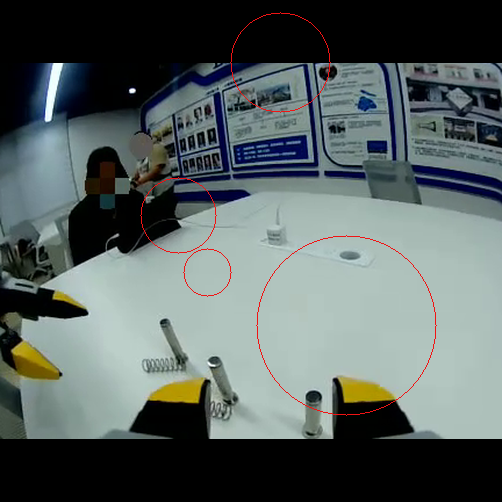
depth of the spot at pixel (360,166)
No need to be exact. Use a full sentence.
The camera is separated from the spot at pixel (360,166) by 1.9 metres.
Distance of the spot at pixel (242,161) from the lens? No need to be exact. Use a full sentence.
The spot at pixel (242,161) sits 2.8 metres from the camera.
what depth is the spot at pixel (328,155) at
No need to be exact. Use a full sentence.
The spot at pixel (328,155) lies at roughly 2.1 metres from the camera.
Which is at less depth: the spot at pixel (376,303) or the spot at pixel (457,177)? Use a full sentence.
Comparing the spot at pixel (376,303) with the spot at pixel (457,177), the nearer to the camera is the spot at pixel (376,303).
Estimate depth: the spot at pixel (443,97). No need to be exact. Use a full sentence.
The distance from the camera to the spot at pixel (443,97) comes out to 1.2 metres.
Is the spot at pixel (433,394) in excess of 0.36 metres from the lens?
no
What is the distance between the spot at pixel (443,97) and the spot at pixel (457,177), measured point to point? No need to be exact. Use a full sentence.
The actual distance between the spot at pixel (443,97) and the spot at pixel (457,177) is close to 0.7 metres.
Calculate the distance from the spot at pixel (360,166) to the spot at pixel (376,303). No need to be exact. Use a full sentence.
As the crow flies, the spot at pixel (360,166) to the spot at pixel (376,303) is 2.0 metres.
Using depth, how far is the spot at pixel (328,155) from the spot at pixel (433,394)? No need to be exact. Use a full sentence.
Taking depth into account, the spot at pixel (328,155) and the spot at pixel (433,394) are 2.3 metres apart.
